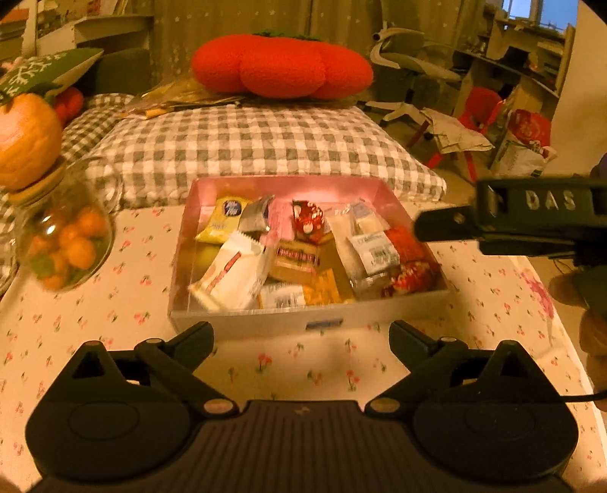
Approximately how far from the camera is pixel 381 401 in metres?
0.061

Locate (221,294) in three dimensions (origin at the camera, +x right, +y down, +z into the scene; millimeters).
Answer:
(-71, 32, 243)

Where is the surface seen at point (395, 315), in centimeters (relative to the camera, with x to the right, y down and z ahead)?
(8.9, 5.4, 25.2)

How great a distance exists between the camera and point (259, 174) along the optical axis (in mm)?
365

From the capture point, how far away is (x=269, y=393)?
8.20 inches

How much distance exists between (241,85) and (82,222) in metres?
0.339

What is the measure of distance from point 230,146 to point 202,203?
0.087 meters

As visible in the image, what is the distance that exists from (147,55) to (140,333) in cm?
82.0

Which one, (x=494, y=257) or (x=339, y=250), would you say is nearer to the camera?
(x=339, y=250)

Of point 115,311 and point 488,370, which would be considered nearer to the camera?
point 488,370

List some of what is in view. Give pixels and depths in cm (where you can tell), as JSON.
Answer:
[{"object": "orange-shaped lid", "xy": [27, 140]}, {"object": "red pillow", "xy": [281, 68], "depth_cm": 37.6}, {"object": "red-and-white packet", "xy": [308, 226], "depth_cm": 29.4}, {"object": "shallow box", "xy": [304, 321], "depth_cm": 22.6}, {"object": "checked cushion", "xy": [258, 148], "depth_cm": 36.5}]

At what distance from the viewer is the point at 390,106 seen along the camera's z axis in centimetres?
166.2

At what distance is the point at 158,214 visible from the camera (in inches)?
13.33

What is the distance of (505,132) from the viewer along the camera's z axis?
1.248 metres

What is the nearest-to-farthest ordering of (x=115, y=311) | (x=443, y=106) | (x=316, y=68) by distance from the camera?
1. (x=115, y=311)
2. (x=316, y=68)
3. (x=443, y=106)

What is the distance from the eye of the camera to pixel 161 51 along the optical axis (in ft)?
4.425

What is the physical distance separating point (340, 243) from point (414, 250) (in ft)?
0.268

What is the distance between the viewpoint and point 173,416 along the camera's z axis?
0.052 meters
